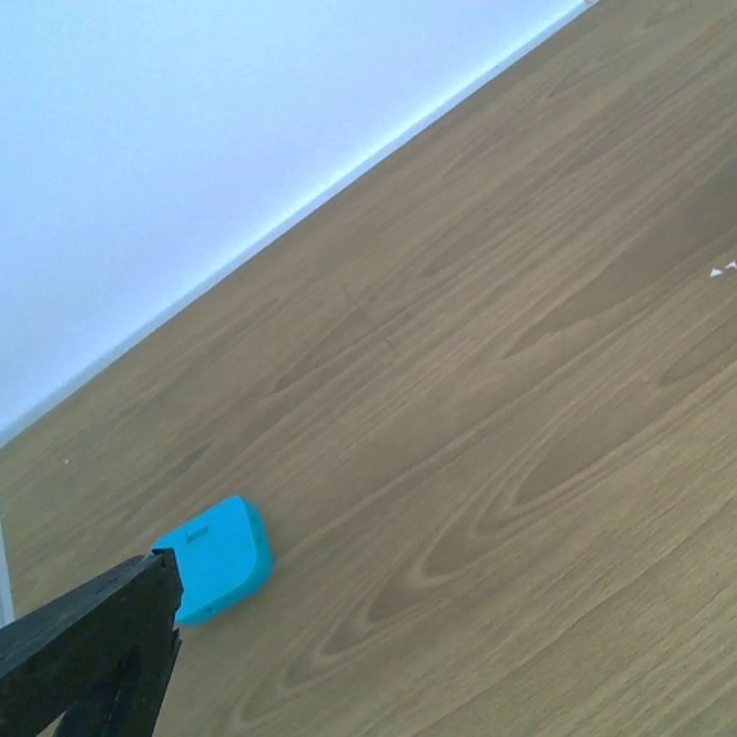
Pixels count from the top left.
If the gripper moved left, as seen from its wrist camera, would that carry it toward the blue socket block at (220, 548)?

Yes.

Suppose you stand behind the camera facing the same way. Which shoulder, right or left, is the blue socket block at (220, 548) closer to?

Left.

